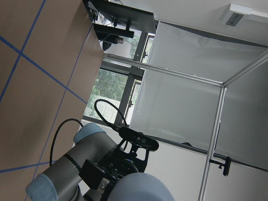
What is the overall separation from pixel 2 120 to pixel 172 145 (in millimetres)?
2175

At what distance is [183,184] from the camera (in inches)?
95.18

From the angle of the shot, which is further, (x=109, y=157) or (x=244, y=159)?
(x=244, y=159)

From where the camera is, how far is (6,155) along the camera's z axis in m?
0.687

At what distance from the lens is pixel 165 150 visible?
8.200ft

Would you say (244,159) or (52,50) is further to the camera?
(244,159)

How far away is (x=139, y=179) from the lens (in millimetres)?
214

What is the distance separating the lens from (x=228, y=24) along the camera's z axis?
2.582m

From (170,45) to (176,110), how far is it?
1017 mm

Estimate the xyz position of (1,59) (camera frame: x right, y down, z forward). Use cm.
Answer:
(-38.1, -12.0, 55.6)

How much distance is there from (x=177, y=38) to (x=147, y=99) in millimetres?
1074

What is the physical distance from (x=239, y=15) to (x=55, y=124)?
244.8 cm

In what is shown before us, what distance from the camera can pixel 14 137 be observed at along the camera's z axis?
70.7 centimetres

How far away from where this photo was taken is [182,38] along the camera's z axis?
117.49 inches

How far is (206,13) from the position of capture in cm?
255.1

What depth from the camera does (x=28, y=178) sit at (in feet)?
2.865

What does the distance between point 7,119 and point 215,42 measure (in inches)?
118.66

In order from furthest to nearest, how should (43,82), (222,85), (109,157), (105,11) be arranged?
(222,85) → (105,11) → (43,82) → (109,157)

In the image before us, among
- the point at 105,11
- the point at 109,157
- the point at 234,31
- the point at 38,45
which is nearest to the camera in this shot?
the point at 109,157

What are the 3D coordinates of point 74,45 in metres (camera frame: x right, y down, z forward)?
(-0.298, -0.279, 0.976)

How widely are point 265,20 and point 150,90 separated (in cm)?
167.0

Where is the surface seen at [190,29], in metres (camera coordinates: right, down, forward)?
(0.877, -1.118, 3.007)

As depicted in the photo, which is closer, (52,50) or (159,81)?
(52,50)
